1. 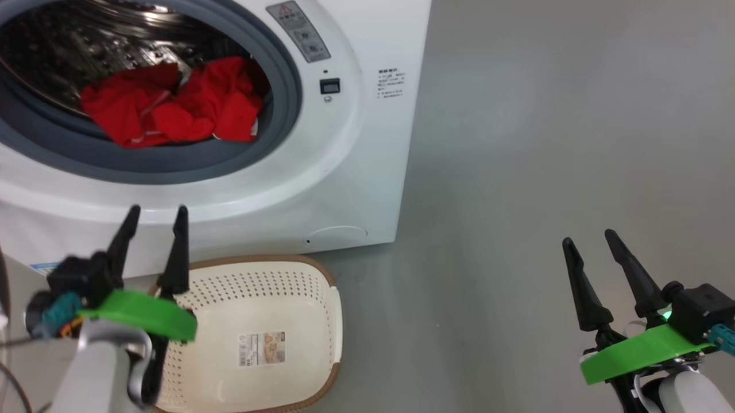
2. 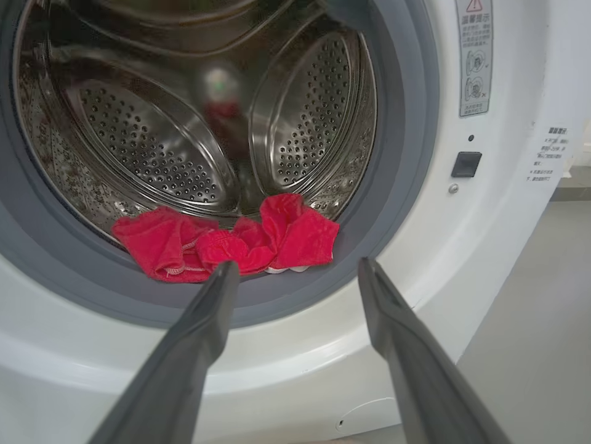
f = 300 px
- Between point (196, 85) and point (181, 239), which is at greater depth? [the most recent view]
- point (196, 85)
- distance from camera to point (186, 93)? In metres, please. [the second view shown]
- ~0.509 m
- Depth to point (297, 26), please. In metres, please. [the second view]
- ~0.479 m
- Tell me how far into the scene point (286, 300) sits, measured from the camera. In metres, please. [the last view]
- ~0.322 m
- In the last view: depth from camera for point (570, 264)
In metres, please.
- ~0.958 m
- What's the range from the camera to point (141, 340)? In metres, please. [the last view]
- ~0.314 m
